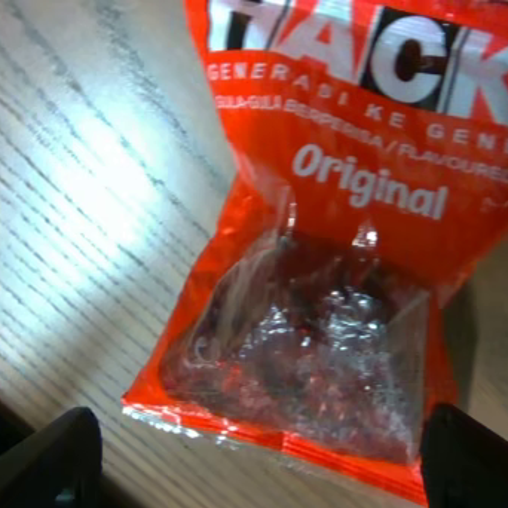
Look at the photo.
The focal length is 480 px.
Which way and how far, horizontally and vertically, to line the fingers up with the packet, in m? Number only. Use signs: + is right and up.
[0.035, 0.058]
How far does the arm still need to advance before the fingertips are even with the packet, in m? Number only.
0.031
